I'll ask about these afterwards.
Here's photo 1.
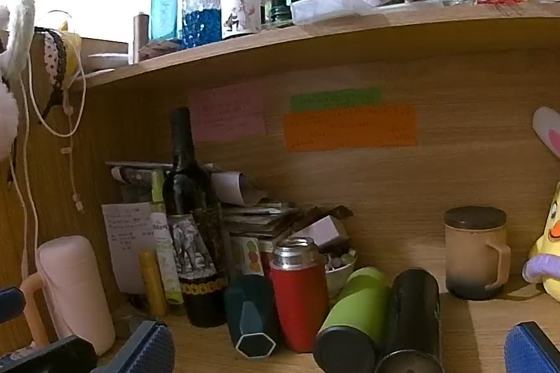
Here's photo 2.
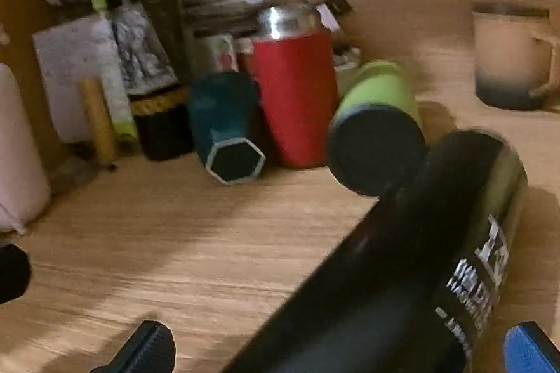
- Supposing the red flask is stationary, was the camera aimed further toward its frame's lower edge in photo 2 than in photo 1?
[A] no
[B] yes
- B
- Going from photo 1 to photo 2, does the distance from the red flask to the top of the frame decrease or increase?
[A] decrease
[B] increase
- A
